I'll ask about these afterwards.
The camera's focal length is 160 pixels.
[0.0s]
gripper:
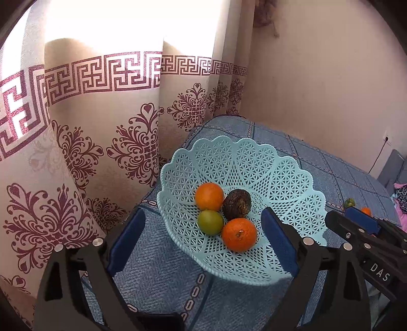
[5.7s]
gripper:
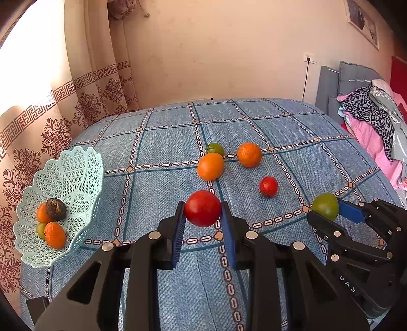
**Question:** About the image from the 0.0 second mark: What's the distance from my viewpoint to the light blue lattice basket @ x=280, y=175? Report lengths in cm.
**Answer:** 23.3

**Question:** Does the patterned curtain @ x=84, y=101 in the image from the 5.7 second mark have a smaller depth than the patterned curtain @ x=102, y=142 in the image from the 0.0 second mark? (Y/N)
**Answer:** N.

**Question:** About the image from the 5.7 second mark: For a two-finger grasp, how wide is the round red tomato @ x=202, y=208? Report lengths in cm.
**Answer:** 2.7

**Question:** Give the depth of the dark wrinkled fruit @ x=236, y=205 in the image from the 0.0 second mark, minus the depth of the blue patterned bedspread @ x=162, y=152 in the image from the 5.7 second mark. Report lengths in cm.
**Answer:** -9.6

